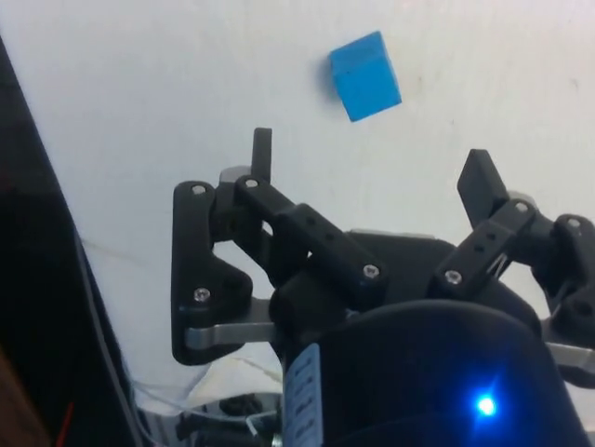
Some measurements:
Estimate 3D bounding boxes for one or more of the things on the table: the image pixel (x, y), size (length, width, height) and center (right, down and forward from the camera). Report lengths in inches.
1. blue cube: [364, 79]; [2.0, 2.0, 2.1]; [2.4, -5.3, 20.3] in

